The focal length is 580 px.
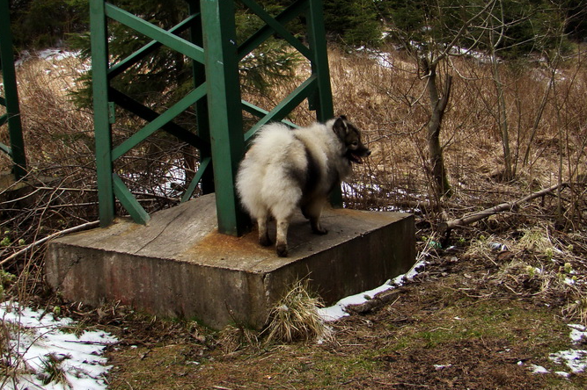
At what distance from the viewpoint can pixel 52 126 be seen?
30.5 feet

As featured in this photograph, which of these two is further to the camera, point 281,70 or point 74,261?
point 281,70

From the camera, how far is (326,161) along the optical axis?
201 inches

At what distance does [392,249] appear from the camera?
231 inches

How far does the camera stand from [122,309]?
514cm

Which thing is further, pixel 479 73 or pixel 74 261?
pixel 479 73

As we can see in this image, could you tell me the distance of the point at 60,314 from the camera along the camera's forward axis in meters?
5.15

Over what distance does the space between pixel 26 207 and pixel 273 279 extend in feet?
14.7

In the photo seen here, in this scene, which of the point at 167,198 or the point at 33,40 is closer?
the point at 167,198

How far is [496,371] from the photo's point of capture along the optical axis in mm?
3789

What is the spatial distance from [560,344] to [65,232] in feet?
15.5

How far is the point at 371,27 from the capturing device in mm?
15761

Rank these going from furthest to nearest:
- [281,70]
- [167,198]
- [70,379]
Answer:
[281,70], [167,198], [70,379]

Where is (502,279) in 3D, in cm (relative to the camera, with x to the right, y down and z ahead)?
(208, 84, 574)

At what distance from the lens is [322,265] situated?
4882 millimetres

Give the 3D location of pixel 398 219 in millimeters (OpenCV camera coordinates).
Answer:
(1077, 248, 5952)

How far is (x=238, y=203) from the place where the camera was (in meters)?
5.01

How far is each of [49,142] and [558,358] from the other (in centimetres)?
760

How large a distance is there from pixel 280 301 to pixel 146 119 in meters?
2.77

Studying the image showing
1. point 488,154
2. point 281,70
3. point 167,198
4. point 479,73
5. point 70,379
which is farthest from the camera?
point 479,73

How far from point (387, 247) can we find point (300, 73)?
1158 cm

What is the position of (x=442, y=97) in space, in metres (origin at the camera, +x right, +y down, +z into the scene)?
(1.93, -1.26, 7.47)

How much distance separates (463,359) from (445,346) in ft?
0.79
